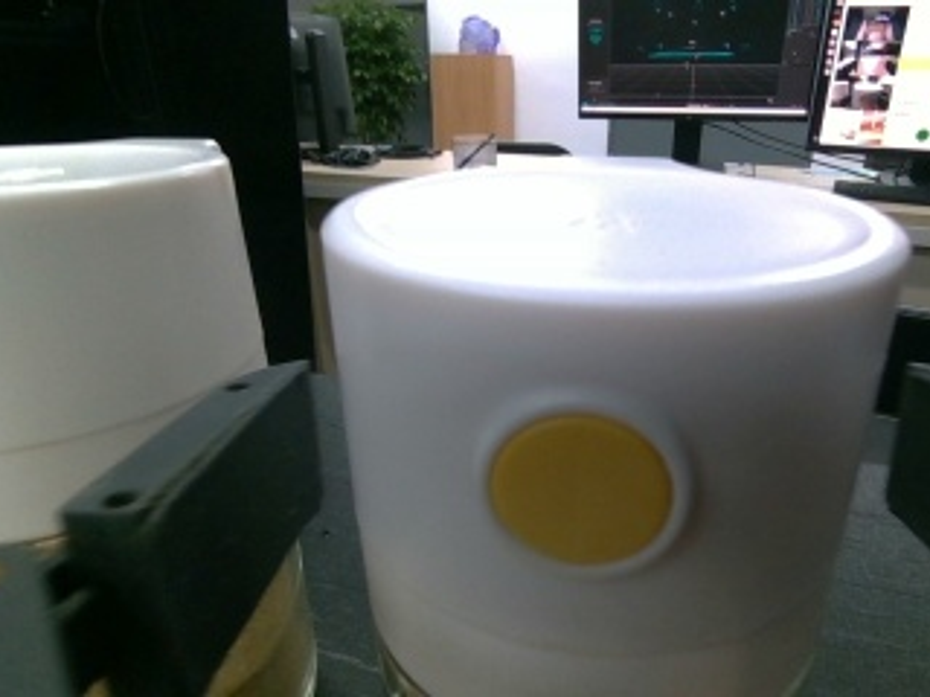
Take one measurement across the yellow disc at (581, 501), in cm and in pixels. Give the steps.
Real size: about 1.0 cm
Edges: (581, 416), (581, 561)
Size in pixels = 561 - 416 = 145 px
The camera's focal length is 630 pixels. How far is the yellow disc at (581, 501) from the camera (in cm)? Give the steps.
Depth = focal length * real size / size in pixels = 630 * 1.0 / 145 = 4.3 cm
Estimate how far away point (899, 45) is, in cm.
138.6
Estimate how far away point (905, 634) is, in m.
0.173
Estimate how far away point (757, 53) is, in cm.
153.7
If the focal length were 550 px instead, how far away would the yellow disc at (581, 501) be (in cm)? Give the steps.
Depth = focal length * real size / size in pixels = 550 * 1.0 / 145 = 3.8 cm
